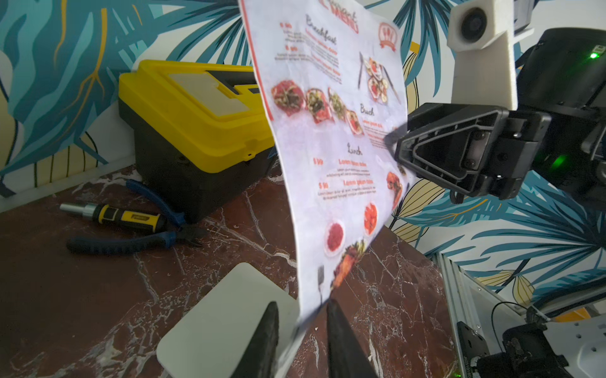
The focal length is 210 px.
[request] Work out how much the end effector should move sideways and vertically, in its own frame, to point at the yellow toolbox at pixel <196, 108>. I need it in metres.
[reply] 0.128 metres left, 0.053 metres up
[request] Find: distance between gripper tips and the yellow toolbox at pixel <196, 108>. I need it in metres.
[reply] about 0.251 metres
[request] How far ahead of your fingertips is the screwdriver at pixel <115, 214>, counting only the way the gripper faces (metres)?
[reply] about 0.179 metres
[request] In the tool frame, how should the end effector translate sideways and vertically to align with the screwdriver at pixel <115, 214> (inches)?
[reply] 10.0 inches left, 2.8 inches down
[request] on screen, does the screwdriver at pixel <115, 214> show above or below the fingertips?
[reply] above
